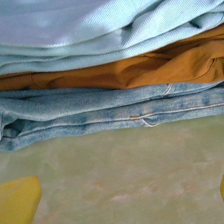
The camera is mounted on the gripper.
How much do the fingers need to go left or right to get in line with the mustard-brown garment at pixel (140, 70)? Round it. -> I'd say 1cm right.
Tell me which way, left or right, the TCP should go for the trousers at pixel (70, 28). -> left
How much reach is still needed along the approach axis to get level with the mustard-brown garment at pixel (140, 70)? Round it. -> Approximately 12cm.
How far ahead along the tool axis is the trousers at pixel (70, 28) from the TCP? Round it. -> Close to 10cm.
